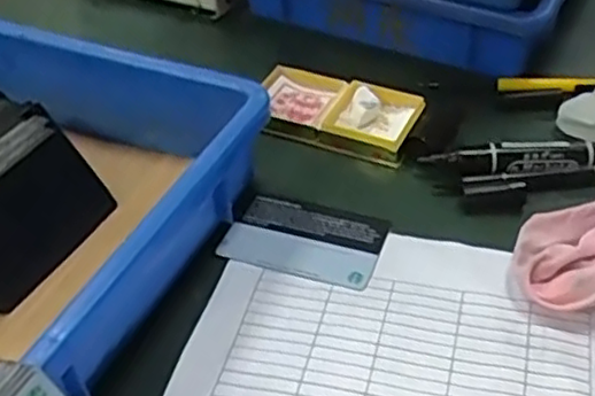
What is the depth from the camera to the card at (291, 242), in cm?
41.6
